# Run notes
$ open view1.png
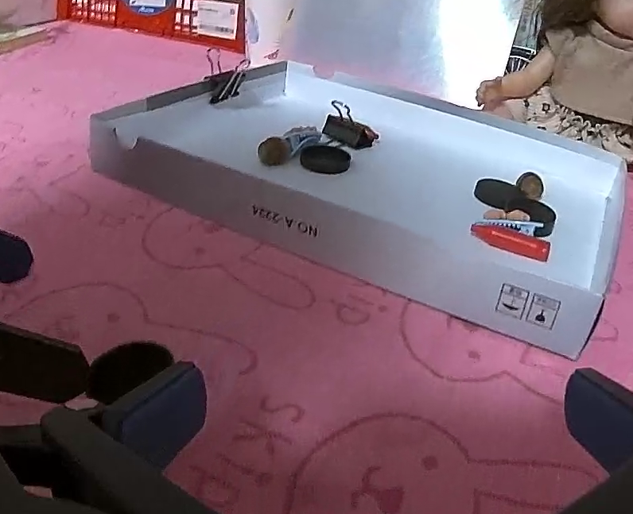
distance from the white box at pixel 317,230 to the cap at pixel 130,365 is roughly eleven centimetres
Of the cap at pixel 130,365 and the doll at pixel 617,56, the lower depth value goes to the cap.
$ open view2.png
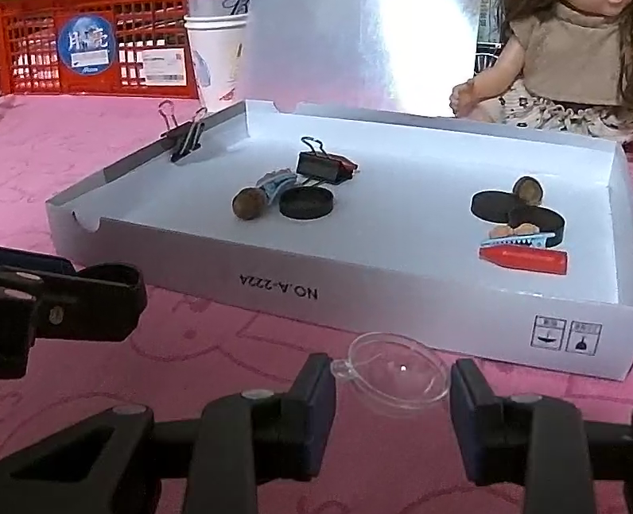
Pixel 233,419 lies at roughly nine centimetres from the camera.
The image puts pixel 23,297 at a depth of twelve centimetres.
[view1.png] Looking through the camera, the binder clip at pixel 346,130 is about forty-one centimetres away.
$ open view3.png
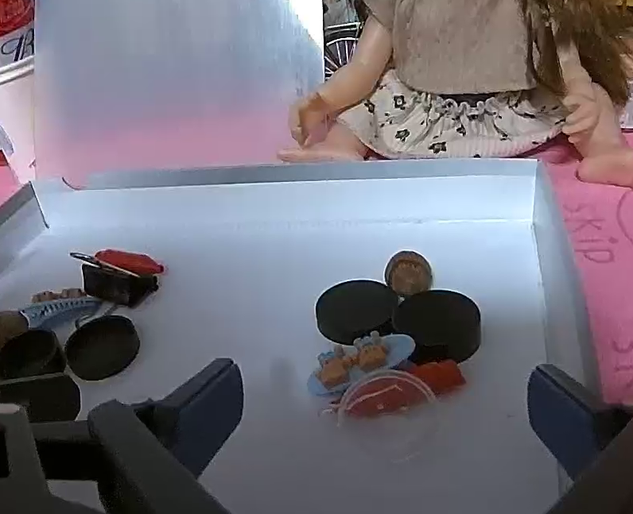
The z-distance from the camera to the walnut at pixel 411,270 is twenty-three centimetres.
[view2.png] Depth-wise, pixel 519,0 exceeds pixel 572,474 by thirty-eight centimetres.
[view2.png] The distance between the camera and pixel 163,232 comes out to twenty-seven centimetres.
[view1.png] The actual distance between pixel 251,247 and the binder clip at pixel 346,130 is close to sixteen centimetres.
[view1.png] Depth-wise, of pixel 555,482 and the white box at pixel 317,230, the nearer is pixel 555,482.
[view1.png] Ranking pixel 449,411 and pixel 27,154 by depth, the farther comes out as pixel 27,154.
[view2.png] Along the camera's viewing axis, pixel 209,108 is fifty-eight centimetres out.
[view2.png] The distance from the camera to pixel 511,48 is forty-seven centimetres.
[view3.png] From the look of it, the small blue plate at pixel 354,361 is twenty centimetres from the camera.
